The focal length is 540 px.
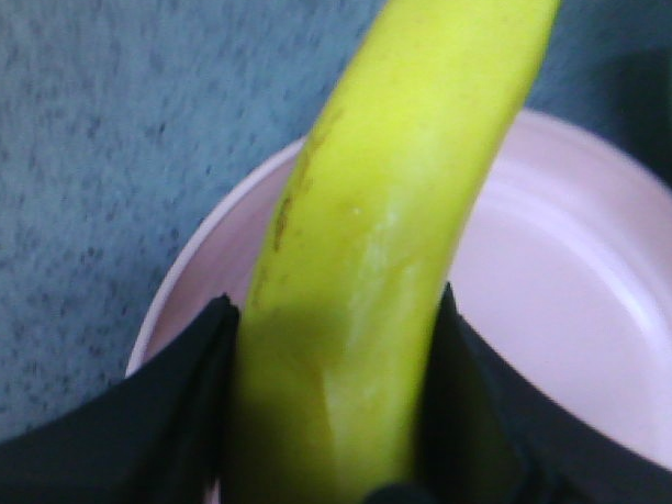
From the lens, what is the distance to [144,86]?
18.5cm

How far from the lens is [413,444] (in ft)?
0.35

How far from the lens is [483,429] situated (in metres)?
0.09

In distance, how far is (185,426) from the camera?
84mm

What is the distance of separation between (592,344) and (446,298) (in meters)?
0.09

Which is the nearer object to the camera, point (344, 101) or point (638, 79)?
point (344, 101)

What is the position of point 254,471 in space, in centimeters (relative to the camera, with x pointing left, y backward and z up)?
(1.5, -10.0, -3.9)

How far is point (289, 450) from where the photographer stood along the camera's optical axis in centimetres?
9.6

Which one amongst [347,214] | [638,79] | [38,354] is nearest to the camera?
[347,214]

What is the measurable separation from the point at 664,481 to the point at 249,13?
7.46 inches

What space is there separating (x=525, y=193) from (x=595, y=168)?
24 millimetres

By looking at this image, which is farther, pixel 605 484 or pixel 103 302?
pixel 103 302

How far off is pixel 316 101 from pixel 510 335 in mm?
106

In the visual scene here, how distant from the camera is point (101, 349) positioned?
164 mm

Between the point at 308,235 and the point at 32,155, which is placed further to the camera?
the point at 32,155

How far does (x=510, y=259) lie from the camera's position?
0.610ft

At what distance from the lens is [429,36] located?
10.6 centimetres

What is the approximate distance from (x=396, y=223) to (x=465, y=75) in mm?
34

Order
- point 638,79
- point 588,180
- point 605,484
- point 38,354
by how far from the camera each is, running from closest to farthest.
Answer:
point 605,484
point 38,354
point 588,180
point 638,79

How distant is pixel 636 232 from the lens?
183 mm

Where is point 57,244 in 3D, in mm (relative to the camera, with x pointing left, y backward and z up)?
(86, -169, 3)

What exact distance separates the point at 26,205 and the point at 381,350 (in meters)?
0.13

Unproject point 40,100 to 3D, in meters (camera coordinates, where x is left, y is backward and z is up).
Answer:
(0.098, -0.178, 0.050)
